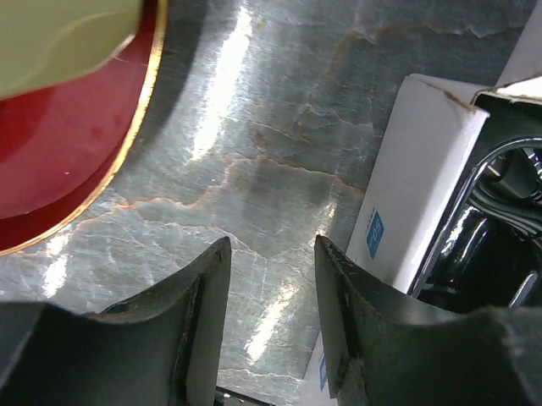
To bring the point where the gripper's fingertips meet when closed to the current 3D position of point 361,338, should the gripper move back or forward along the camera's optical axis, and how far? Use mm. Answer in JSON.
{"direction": "back", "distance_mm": 80}

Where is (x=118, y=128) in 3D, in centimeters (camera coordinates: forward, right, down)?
(15.0, -7.1, -3.4)

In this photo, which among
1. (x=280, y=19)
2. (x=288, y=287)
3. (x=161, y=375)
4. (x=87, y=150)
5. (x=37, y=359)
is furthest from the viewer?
(x=288, y=287)

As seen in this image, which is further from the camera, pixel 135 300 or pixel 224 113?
pixel 224 113

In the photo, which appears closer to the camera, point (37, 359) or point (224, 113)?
point (37, 359)

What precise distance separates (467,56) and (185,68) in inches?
4.56

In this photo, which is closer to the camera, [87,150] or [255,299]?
[87,150]

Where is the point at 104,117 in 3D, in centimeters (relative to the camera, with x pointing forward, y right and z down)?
(14.9, -7.7, -3.9)

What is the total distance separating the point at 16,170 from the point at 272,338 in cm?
17.2

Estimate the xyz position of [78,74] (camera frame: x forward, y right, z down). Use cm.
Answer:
(11.2, -6.7, -4.5)

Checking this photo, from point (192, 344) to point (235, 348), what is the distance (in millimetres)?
153

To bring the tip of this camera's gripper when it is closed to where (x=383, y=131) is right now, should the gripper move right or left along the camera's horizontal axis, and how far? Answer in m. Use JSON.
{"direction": "right", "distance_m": 0.050}

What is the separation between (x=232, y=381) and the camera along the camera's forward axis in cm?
23.7

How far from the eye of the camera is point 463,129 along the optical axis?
3.31 inches

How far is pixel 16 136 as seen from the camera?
0.158 m

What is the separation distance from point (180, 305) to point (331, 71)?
0.110 m

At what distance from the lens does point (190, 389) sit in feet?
0.257

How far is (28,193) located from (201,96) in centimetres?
10.8

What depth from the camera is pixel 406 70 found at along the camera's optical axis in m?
0.136

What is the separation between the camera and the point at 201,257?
0.118 metres

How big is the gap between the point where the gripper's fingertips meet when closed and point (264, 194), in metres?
0.030

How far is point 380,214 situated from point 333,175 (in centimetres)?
3.5

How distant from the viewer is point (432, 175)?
95 mm

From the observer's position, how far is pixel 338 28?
0.131 metres

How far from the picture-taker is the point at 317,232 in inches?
6.87

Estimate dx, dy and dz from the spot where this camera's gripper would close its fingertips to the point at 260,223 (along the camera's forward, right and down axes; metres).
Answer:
(0.025, -0.006, -0.009)

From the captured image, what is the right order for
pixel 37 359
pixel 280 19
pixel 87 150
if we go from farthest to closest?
pixel 87 150 → pixel 280 19 → pixel 37 359
